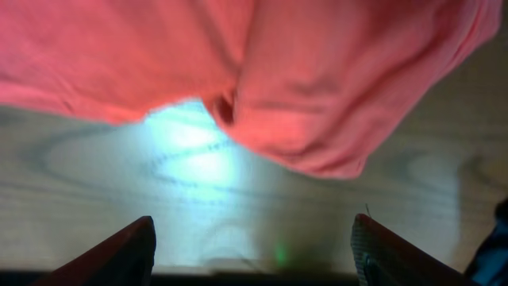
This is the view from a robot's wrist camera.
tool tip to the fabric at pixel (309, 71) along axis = 13 centimetres
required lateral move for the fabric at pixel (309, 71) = Right
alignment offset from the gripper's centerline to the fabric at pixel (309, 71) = 4 centimetres right; 4 centimetres up
